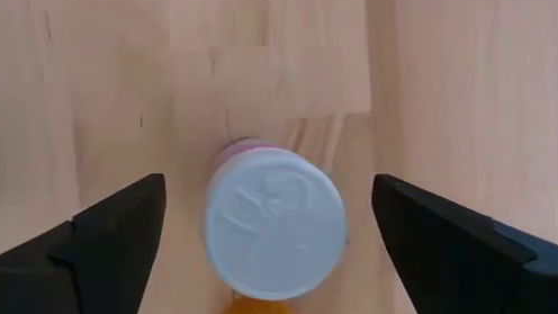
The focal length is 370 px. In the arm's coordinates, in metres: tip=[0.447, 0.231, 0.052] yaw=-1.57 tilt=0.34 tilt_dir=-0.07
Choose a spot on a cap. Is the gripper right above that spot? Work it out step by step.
Cap: pixel (275, 230)
Where the gripper would land: (275, 186)
Gap right in the picture ≈ -0.002 m
Gap up in the picture ≈ -0.008 m
Picture right, in the arm's axes = (cos(yaw), sin(yaw)) = (cos(-1.57), sin(-1.57)) = (0.001, -1.000)
Picture up, in the arm's axes = (-sin(yaw), cos(yaw)) = (1.000, 0.001)
Move = gap right × picture right + gap up × picture up = -0.002 × (0.001, -1.000) + (-0.008) × (1.000, 0.001) = (-0.008, 0.002) m
Target = tip + move = (0.447, 0.231) + (-0.008, 0.002) = (0.439, 0.233) m
Distance to move = √((-0.008)² + 0.002²) = 0.008 m
Lined up (within 0.02 m)? 0.008 < 0.02, so yes
